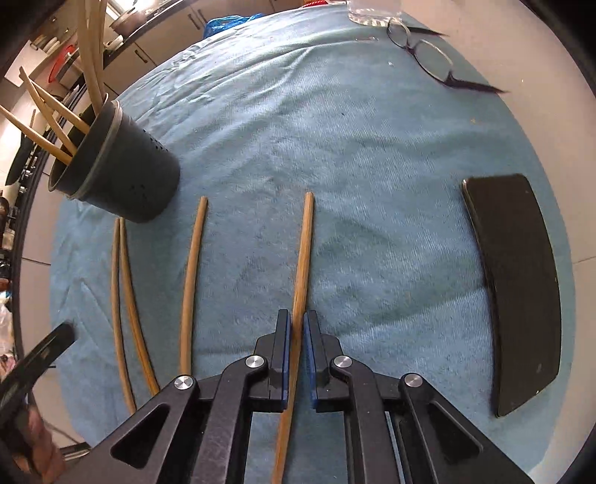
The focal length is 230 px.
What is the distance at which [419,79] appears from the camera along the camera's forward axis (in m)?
0.14

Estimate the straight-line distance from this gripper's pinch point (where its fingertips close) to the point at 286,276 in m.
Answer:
0.03

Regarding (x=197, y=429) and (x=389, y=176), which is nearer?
(x=197, y=429)

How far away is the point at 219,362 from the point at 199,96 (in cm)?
26.9

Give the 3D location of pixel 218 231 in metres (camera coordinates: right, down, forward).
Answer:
(-0.053, -0.018, 0.154)

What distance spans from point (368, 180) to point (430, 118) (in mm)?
85

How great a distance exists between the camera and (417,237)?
0.12m

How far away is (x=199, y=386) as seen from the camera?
6.7 centimetres

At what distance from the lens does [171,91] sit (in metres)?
0.22

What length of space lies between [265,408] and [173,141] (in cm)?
24.0

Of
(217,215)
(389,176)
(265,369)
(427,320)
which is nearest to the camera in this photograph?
(265,369)

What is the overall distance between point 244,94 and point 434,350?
26.0 centimetres

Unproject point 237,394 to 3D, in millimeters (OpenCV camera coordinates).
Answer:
(-18, 44, 62)

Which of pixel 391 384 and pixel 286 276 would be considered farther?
pixel 286 276

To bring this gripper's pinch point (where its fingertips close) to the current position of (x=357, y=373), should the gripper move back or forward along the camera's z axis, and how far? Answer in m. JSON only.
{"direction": "back", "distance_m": 0.057}

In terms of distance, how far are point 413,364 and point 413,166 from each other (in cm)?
12.4

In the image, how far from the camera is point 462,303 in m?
0.11

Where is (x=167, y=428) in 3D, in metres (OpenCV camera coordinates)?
(-0.035, 0.048, 0.043)

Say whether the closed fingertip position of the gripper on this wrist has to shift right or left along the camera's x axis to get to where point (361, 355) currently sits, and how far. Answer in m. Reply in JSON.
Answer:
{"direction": "right", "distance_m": 0.037}

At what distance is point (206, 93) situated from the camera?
196 mm

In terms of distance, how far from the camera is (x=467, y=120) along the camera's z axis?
122mm

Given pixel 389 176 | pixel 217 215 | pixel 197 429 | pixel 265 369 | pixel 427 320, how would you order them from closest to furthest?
pixel 197 429 < pixel 265 369 < pixel 427 320 < pixel 389 176 < pixel 217 215

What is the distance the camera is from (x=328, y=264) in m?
0.13

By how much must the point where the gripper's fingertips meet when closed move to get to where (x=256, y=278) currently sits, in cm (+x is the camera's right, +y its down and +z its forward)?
(-2.4, -2.4, 1.1)

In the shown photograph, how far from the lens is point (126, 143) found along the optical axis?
111 millimetres

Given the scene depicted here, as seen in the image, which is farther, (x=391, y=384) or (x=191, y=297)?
(x=191, y=297)

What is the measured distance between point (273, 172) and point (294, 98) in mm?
80
